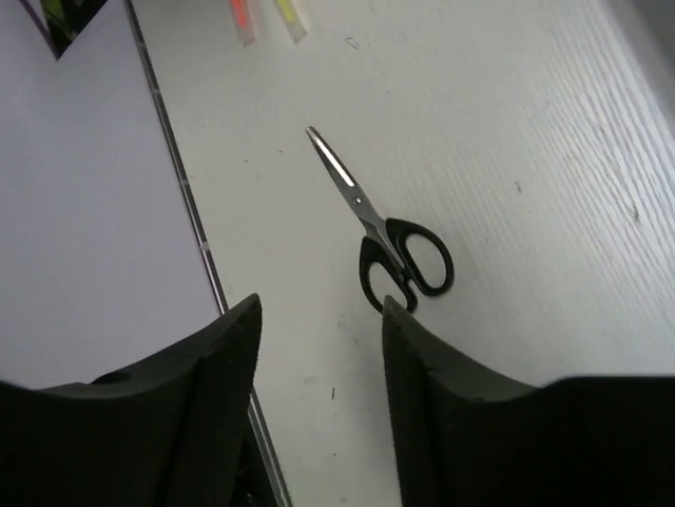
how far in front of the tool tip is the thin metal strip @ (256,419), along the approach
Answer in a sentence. I'd say 3.4 cm.
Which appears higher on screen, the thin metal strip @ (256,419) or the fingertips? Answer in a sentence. The fingertips are higher in the picture.
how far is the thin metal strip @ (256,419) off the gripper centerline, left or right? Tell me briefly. 6.3 cm left, approximately.
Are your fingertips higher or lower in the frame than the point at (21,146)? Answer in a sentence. The fingertips are lower in the frame.
